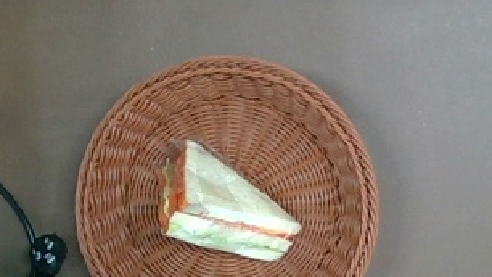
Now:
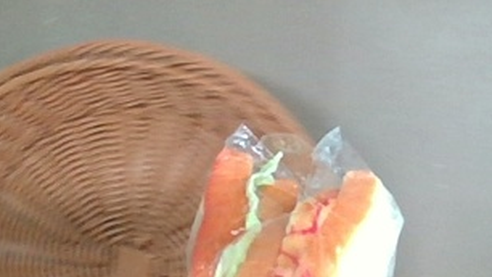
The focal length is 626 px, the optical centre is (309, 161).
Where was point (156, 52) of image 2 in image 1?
[231, 61]
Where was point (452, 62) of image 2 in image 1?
[421, 42]
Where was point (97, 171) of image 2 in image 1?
[199, 143]
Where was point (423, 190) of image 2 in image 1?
[412, 129]
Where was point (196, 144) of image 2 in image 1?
[262, 116]
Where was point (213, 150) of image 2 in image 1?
[273, 119]
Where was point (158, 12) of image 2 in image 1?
[222, 34]
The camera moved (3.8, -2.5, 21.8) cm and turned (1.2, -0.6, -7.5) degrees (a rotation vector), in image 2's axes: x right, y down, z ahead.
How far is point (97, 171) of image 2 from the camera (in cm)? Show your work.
In image 1: (199, 143)
Lens distortion: small
With the camera's turn undone = (199, 143) rotated by (-1.2, 0.6, 7.5) degrees = (208, 142)
Disparity in x = 208 − 97 = 111 px
Pixels from centre = 208 − 309 = -101 px
Depth = (focal length × move right − pixels from centre × move ahead) ÷ disparity = (626 × 3.8 − (-101) × 21.8) ÷ 111 = (2378.8 − (-2201.8)) ÷ 111 = 4580.6 ÷ 111 = 41.3 cm
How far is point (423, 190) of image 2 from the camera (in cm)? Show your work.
In image 1: (412, 129)
Lens distortion: small
With the camera's turn undone = (412, 129) rotated by (-1.2, 0.6, 7.5) degrees = (421, 156)
Disparity in y = 156 − 190 = -34 px
Pixels from centre = 156 − 161 = -5 px
Depth = (focal length × move down − pixels from centre × move ahead) ÷ disparity = (626 × (-2.5) − (-5) × 21.8) ÷ (-34) = (-1565 − (-109)) ÷ (-34) = -1456 ÷ (-34) = 42.8 cm
